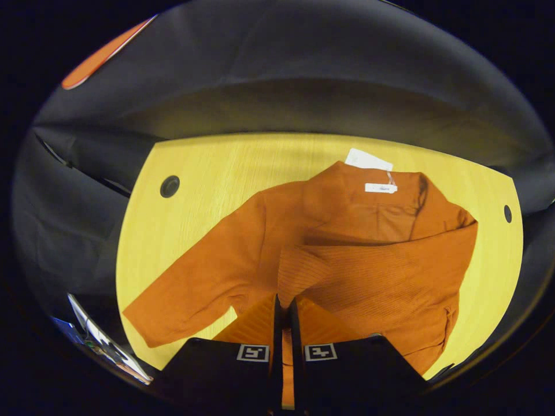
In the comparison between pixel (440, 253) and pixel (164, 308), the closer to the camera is pixel (440, 253).
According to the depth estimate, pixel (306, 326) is 9.0cm from the camera.
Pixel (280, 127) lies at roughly 33.5cm from the camera.
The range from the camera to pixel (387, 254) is 23.8cm.
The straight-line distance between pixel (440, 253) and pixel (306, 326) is 28.9cm.
